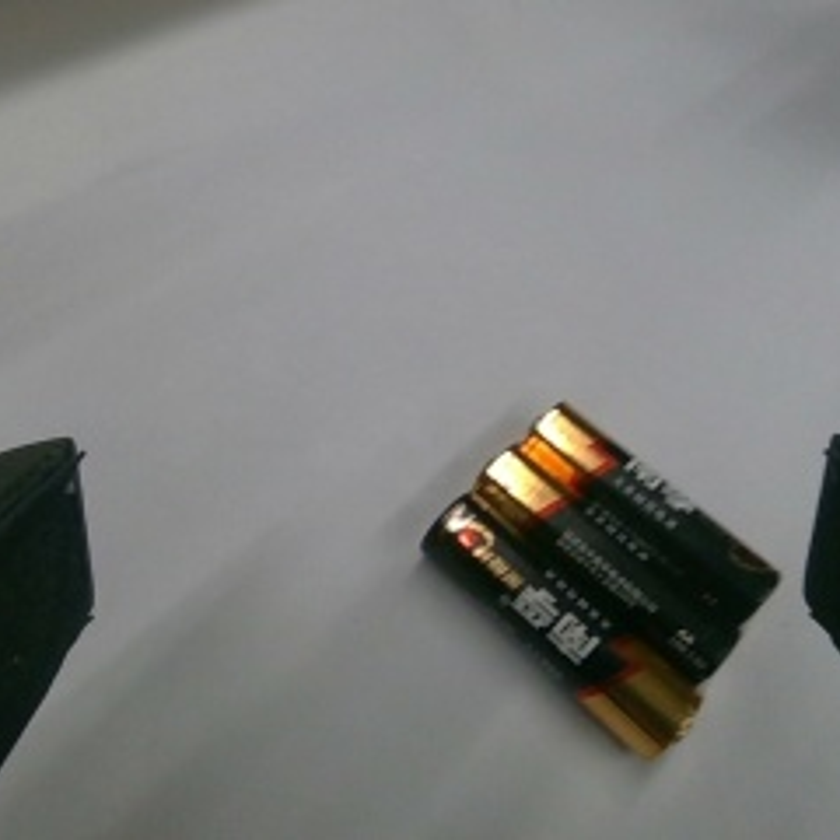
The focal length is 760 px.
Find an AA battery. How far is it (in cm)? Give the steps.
Pixel: (638, 698)
Endpoints: (447, 511), (677, 736)
Apparent size = sqrt((677 - 447)^2 + (736 - 511)^2) = 322 px
True size ≈ 5.0 cm
Depth = focal length * true size / apparent size = 760 * 5.0 / 322 = 11.8 cm
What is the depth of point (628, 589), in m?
0.127
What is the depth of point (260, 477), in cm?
14.2
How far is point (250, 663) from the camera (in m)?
0.123
